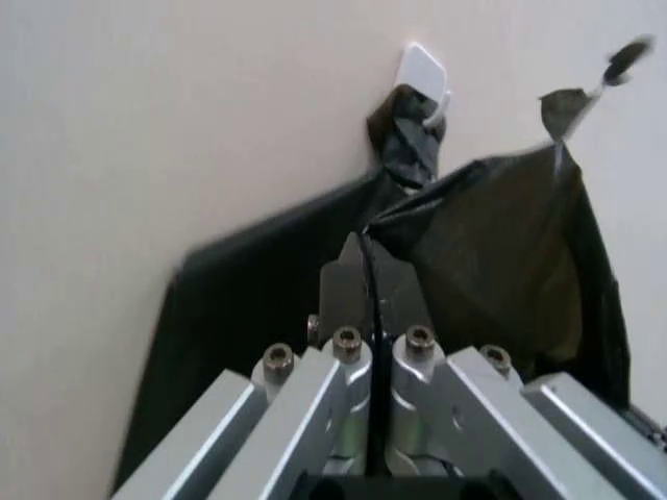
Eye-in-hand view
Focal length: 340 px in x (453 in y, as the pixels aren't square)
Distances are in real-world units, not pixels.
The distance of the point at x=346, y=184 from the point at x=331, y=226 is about 3.1 cm.
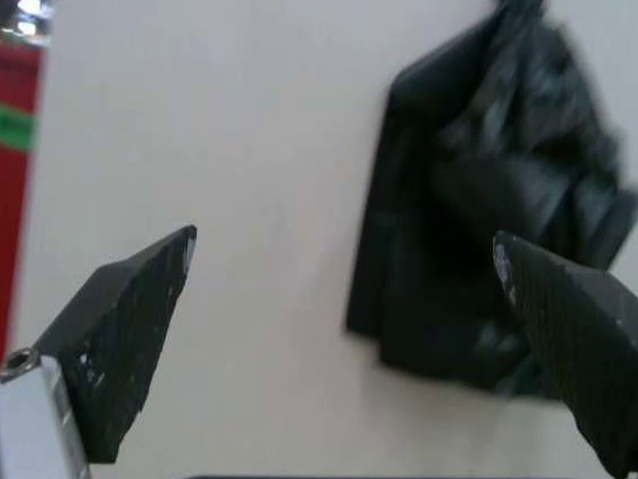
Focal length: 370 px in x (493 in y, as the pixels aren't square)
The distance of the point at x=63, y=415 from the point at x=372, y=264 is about 41.7 cm.
